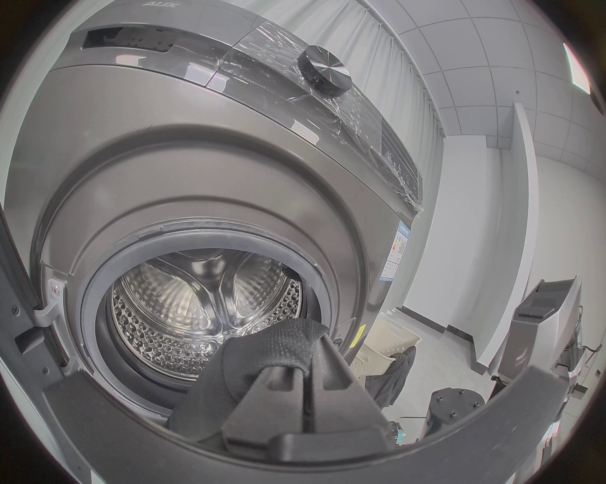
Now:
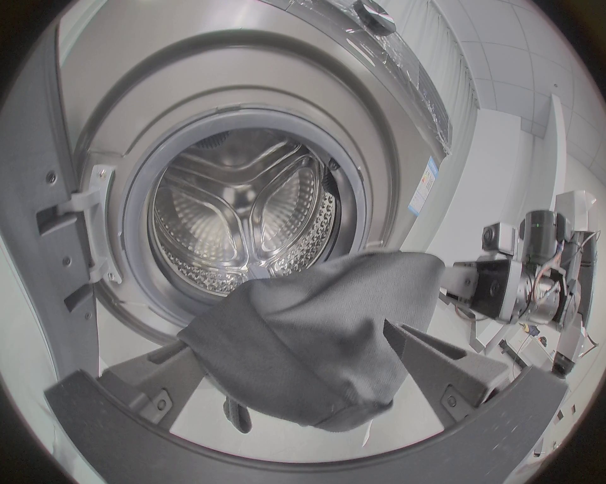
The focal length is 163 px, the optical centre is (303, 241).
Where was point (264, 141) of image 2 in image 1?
hidden
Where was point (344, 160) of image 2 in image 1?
[296, 262]
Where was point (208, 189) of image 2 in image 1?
[175, 263]
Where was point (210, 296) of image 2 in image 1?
[179, 381]
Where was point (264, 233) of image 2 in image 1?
[237, 301]
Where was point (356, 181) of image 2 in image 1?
[314, 277]
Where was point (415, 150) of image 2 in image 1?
[382, 222]
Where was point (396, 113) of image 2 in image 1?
[356, 192]
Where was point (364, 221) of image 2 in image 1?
[329, 308]
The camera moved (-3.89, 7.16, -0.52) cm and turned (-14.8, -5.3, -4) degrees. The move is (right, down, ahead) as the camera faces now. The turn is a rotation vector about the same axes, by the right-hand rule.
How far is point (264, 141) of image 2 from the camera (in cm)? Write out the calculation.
Match in image 1: hidden, so can't triangulate
Depth ≈ 39.0 cm
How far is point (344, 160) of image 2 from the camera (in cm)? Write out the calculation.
Match in image 1: (296, 262)
Lens distortion: too large to triangulate
Depth ≈ 17.6 cm
